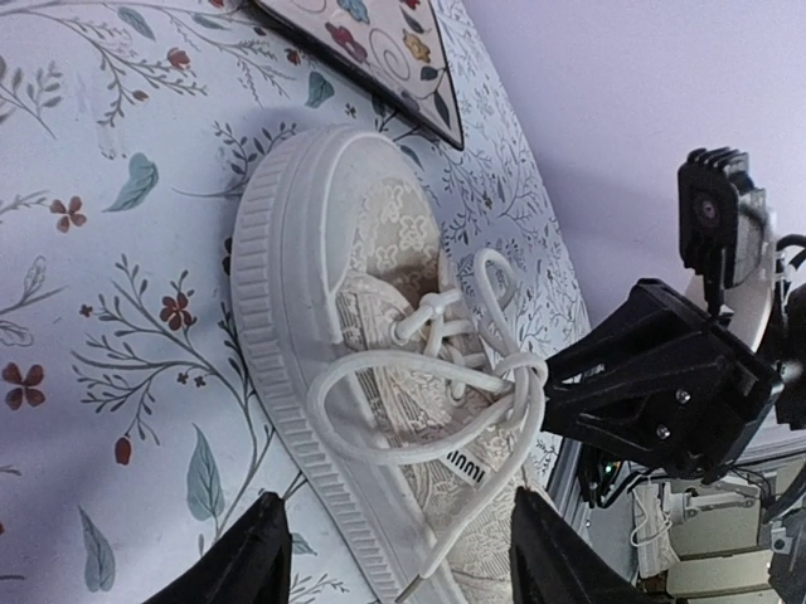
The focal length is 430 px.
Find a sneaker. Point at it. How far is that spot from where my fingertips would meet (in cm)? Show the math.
Where the fingertips would meet: at (400, 513), depth ≈ 9.4 cm
Sneaker: at (409, 434), depth ≈ 13.7 cm
Ahead = object depth - fingertip depth = 13.7 - 9.4 = 4.3 cm
Right of the fingertips ≈ 0.3 cm
Down from the fingertips ≈ -0.6 cm
Total distance = √(ahead² + right² + down²) = √(4.3² + 0.3² + (-0.6)²) = 4.4 cm
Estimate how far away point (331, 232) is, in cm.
13.6
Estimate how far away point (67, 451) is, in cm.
9.1
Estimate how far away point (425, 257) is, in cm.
18.5
